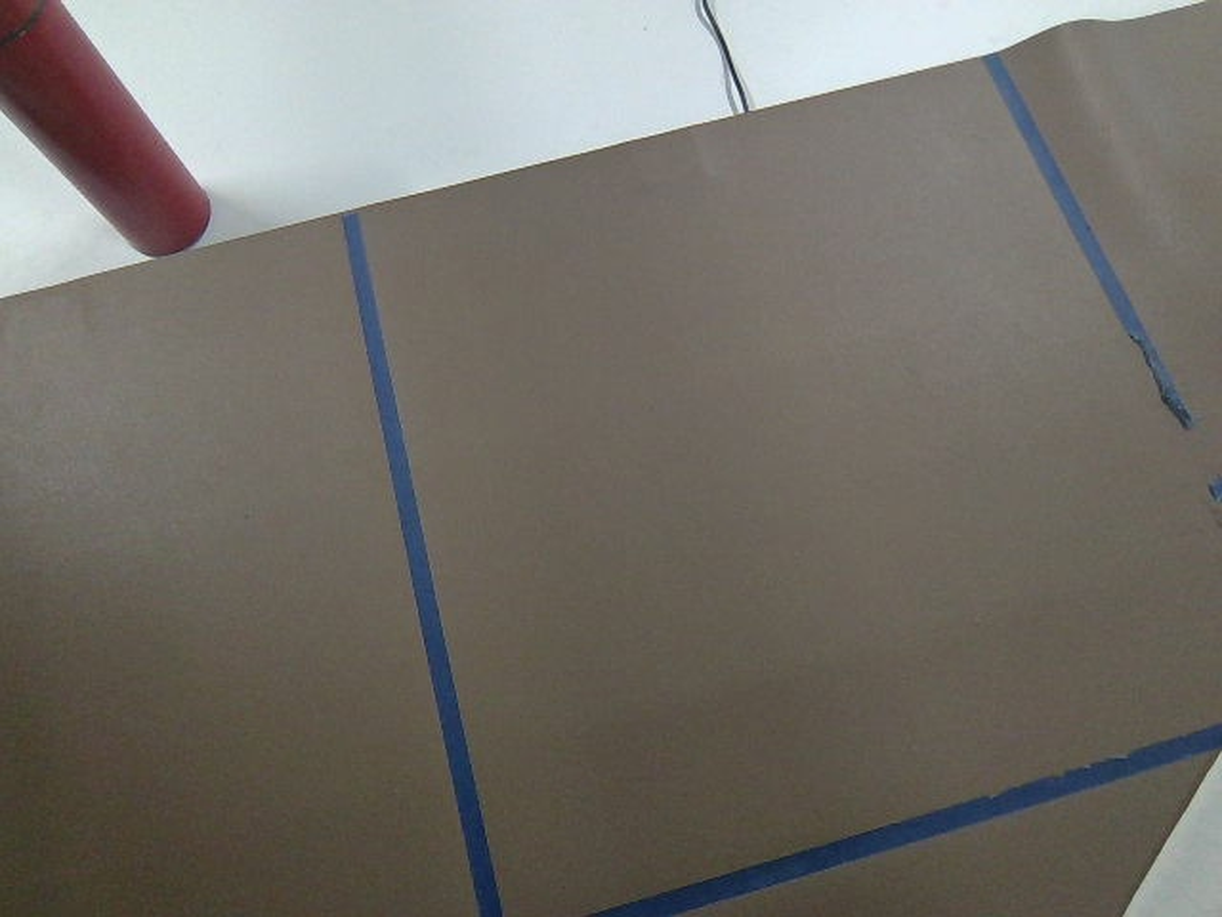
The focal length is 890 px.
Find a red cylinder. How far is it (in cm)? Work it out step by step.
Location: (62, 94)
Opposite edges: (49, 158), (131, 96)
Span in pixels = √((131 − 49)² + (158 − 96)²) = 103 px
Real span ≈ 6.0 cm
Distance from the camera = focal length × real span ÷ span in pixels = 890 × 6.0 ÷ 103 = 51.8 cm
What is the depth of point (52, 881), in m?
0.406
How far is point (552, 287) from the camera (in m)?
0.500
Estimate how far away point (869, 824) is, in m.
0.404
